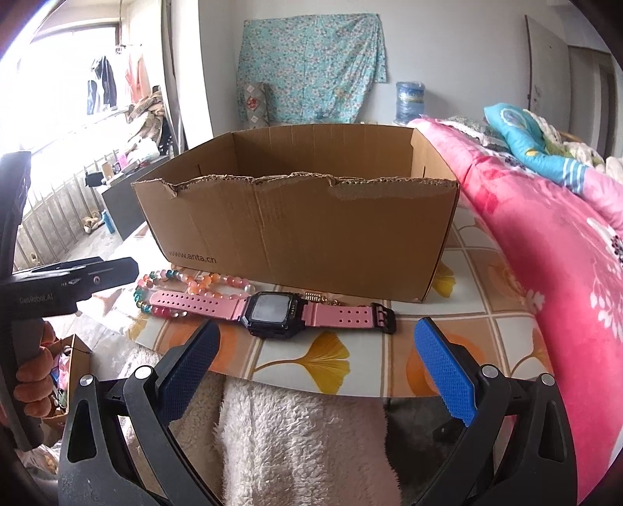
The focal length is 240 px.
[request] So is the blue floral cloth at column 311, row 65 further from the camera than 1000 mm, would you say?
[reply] yes
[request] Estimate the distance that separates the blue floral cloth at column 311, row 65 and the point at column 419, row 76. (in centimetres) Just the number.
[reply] 91.5
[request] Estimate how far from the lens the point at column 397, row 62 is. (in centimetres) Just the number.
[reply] 141.5
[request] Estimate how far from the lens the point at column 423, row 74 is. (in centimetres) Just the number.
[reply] 143.4
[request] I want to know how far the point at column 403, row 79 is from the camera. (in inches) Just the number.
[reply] 59.2
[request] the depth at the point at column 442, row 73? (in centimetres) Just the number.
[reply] 137.9
